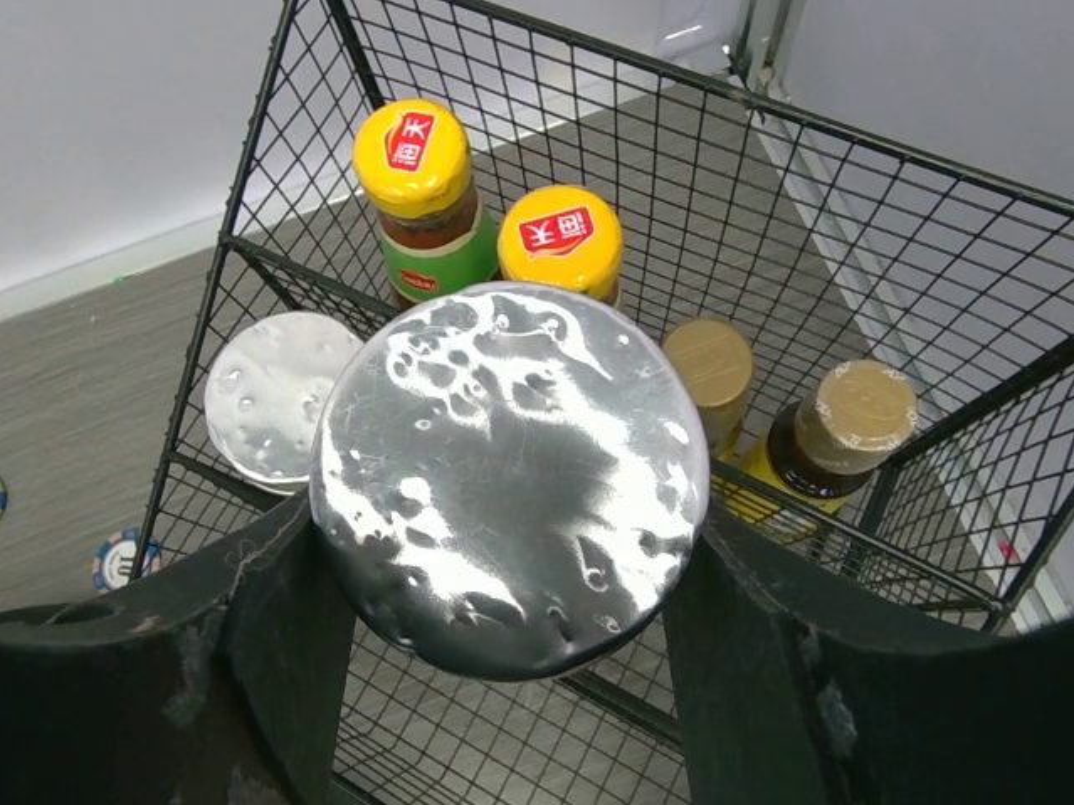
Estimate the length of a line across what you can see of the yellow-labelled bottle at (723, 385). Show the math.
True size ≈ 3.8 cm
Opposite edges: (692, 319), (742, 426)
Apparent size = √((742 − 692)² + (426 − 319)²) = 118 px
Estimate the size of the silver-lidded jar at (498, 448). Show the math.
True size ≈ 5.5 cm
Opposite edges: (438, 297), (584, 663)
Apparent size = √((584 − 438)² + (663 − 297)²) = 394 px
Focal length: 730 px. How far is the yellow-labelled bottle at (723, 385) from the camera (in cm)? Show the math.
Distance = focal length × true size / apparent size = 730 × 3.8 / 118 = 23.5 cm
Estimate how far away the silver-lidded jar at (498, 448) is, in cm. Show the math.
Distance = focal length × true size / apparent size = 730 × 5.5 / 394 = 10.2 cm
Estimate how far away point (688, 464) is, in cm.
10.0
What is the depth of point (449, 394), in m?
0.103
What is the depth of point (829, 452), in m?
0.215
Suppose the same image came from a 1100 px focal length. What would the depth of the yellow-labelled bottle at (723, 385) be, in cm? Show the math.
Distance = focal length × true size / apparent size = 1100 × 3.8 / 118 = 35.4 cm
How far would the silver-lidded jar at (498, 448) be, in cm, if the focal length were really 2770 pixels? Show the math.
Distance = focal length × true size / apparent size = 2770 × 5.5 / 394 = 38.7 cm
